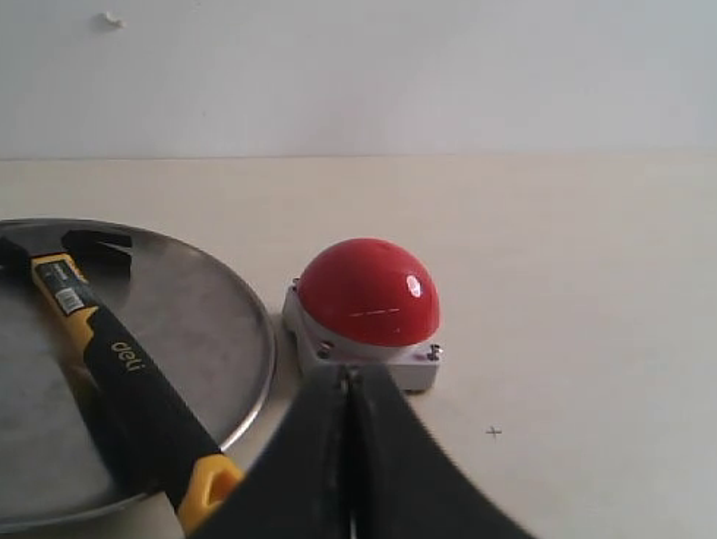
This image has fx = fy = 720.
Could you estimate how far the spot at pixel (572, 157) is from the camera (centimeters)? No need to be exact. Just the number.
89

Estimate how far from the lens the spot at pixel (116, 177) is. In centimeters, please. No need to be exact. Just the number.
62

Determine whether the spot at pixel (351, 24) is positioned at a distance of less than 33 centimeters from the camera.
No

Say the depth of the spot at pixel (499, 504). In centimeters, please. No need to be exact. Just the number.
39

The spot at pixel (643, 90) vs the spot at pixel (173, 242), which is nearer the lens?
spot at pixel (173, 242)

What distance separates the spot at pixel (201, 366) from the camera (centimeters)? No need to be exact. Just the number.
43

